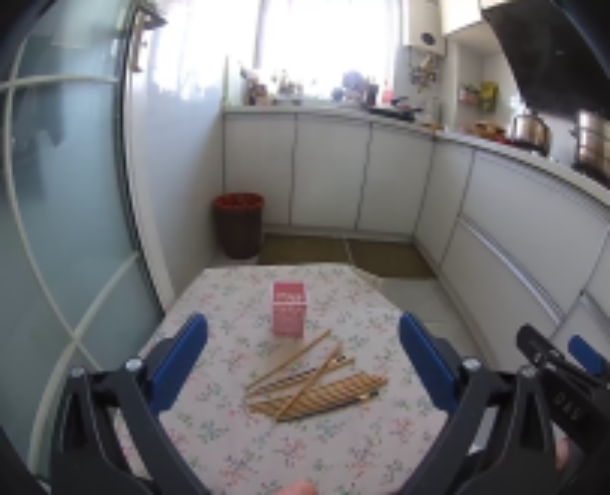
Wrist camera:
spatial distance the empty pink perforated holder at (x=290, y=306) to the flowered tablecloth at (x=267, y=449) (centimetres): 28
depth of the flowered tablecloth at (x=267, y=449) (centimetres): 27
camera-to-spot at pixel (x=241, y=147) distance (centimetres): 116
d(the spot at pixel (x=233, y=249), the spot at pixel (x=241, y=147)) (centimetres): 56
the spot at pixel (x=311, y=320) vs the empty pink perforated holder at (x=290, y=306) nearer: empty pink perforated holder at (x=290, y=306)
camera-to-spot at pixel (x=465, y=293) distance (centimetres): 86
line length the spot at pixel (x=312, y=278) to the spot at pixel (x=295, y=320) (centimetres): 20
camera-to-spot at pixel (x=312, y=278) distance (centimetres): 67
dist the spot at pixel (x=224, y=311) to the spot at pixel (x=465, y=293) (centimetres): 98
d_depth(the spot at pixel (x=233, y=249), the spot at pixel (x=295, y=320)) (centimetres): 70
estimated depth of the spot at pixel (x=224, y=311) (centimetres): 54
